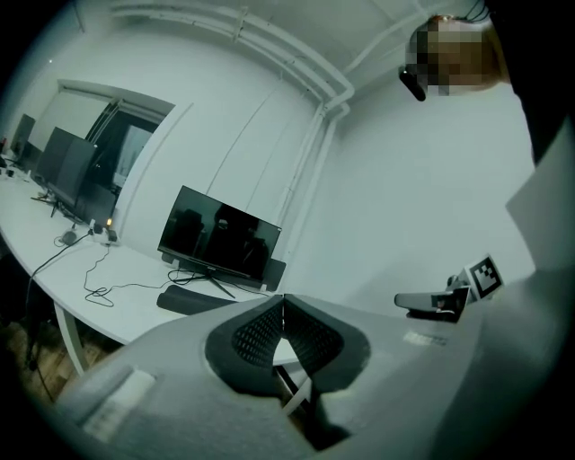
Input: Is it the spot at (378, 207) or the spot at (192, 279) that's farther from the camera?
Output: The spot at (378, 207)
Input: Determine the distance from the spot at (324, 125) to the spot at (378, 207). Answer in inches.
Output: 48.1 in
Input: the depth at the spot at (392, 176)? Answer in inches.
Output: 31.6 in
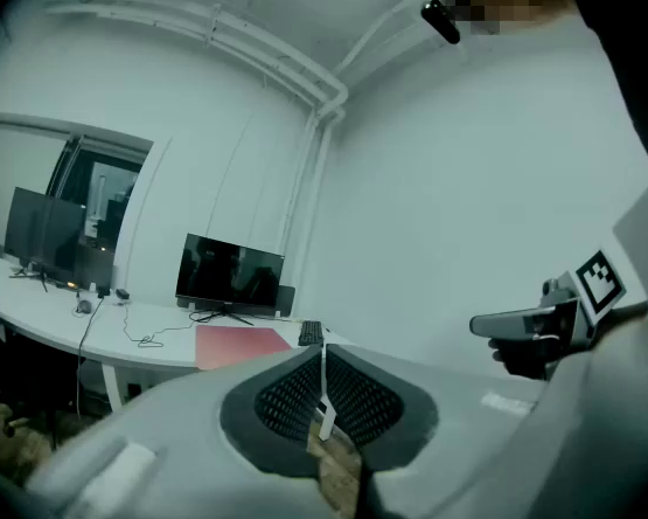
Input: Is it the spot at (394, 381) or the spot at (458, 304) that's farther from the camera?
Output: The spot at (458, 304)
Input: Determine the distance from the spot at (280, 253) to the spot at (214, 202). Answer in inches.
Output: 24.6 in
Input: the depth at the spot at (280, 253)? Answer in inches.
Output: 54.3 in
